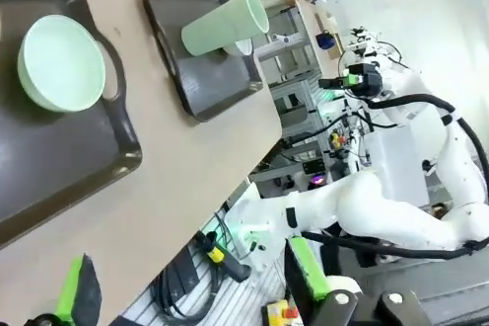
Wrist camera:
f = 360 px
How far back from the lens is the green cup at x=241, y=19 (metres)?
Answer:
Looks like 0.624 metres.
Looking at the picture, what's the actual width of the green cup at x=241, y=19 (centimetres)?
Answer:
Around 7.1 centimetres, I'd say.
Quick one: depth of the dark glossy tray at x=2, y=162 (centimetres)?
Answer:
32.3 centimetres, roughly.
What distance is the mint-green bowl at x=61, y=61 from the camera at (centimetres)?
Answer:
The camera is 40.6 centimetres from the mint-green bowl at x=61, y=61.
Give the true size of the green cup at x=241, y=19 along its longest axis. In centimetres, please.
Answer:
My estimate is 17.8 centimetres.
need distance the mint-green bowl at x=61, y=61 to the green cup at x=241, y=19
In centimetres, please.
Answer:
My estimate is 33.9 centimetres.
